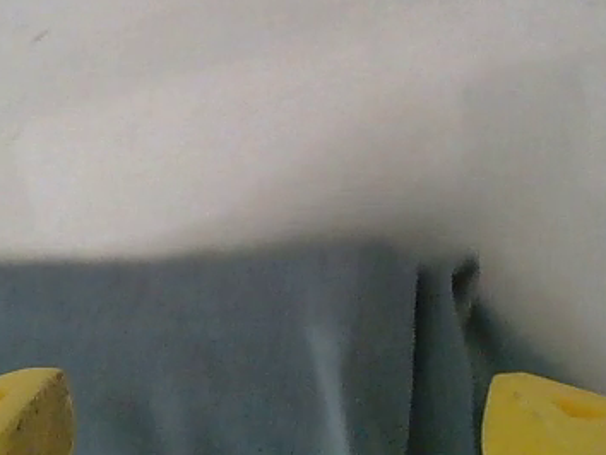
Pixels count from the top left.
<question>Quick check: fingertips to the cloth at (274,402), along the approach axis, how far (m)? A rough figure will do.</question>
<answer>Roughly 0.05 metres ahead of the tips.</answer>
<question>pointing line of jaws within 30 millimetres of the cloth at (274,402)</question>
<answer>no</answer>
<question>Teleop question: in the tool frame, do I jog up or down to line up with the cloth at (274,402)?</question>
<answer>Move the gripper down.</answer>
